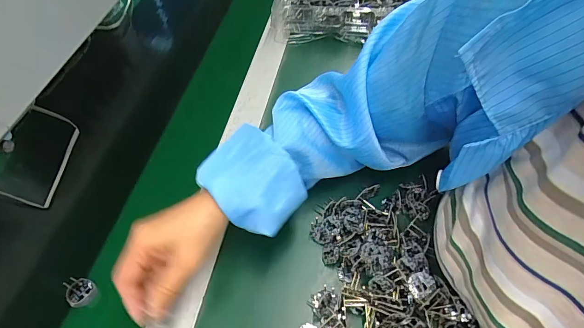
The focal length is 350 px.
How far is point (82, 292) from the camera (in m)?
0.371
